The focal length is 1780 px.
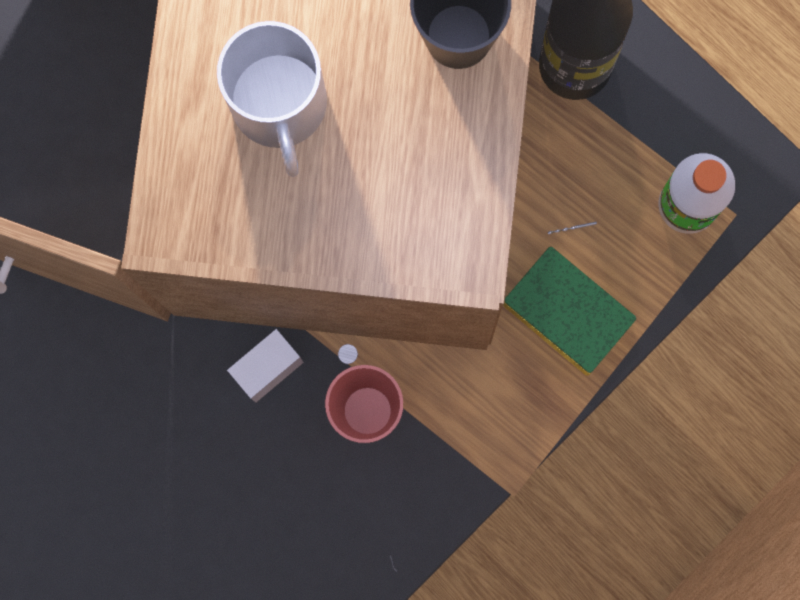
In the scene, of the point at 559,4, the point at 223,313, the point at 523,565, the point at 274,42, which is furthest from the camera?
the point at 523,565

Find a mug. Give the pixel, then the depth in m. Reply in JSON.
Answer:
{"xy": [273, 86], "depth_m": 1.510}

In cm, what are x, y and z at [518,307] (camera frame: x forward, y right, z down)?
(176.0, 11.7, 0.7)

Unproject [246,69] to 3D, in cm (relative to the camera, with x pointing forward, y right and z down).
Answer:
(151.2, -13.1, -19.6)

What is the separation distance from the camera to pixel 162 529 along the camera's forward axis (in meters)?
1.772

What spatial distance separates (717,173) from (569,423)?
0.972 ft

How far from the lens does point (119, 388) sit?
179.2 centimetres

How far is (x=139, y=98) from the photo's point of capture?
1.832 metres

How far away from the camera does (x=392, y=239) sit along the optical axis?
1.494m

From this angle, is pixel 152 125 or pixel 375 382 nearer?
pixel 152 125

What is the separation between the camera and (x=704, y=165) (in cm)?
166.7

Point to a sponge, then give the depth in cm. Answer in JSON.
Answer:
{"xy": [569, 311], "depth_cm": 175.9}

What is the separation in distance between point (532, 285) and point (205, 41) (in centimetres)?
43.6

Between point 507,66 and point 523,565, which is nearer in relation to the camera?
point 507,66

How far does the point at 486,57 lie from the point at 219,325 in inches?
17.64

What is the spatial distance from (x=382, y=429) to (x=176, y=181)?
383mm

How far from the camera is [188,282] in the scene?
1.535 meters

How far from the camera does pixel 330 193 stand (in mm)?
1500

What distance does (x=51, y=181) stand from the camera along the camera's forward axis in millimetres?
1822
